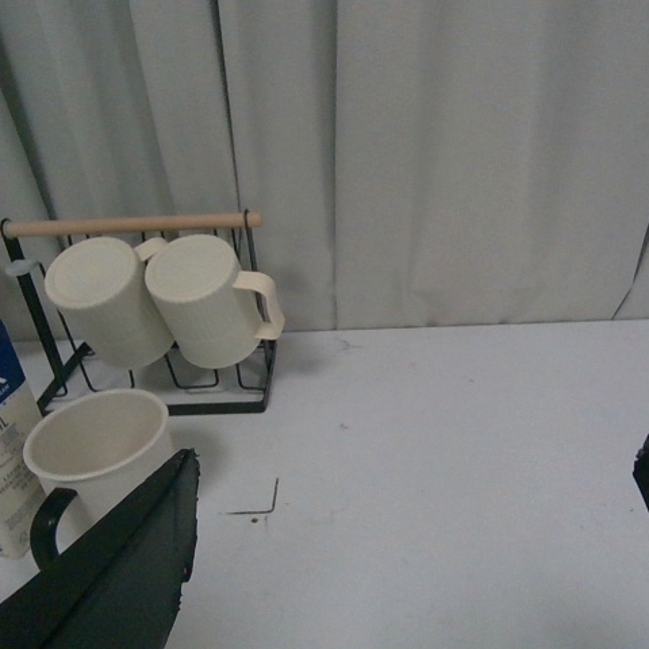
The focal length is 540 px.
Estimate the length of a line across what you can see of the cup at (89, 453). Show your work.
Physical size ≈ 9.4 cm
Edge pixels: (45, 491), (156, 396)
Size in pixels = √((156 - 45)² + (491 - 396)²) = 146 px
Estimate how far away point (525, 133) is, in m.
0.497
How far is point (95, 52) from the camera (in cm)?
44.2
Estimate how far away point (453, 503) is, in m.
0.420
